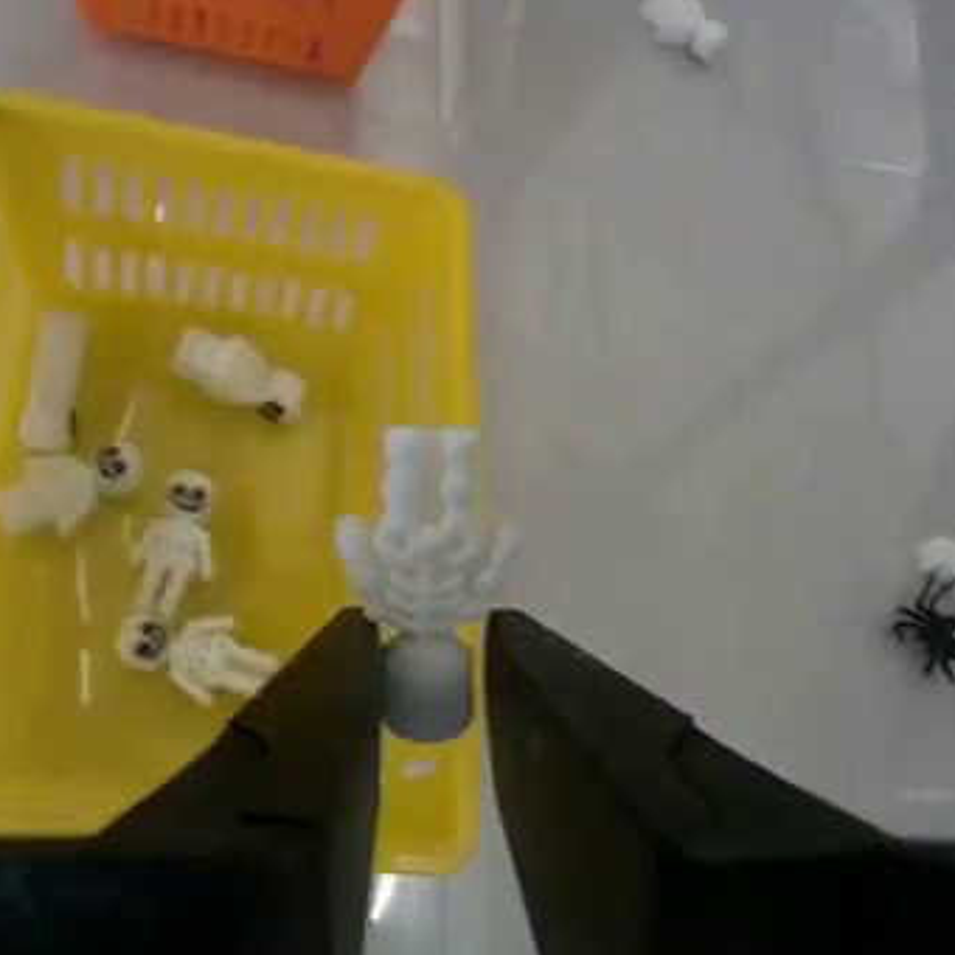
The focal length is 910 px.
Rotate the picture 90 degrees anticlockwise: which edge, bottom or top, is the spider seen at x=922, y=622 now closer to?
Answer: top
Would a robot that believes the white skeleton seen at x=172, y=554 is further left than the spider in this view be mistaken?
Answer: no
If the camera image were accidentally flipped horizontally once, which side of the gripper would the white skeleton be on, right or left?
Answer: right
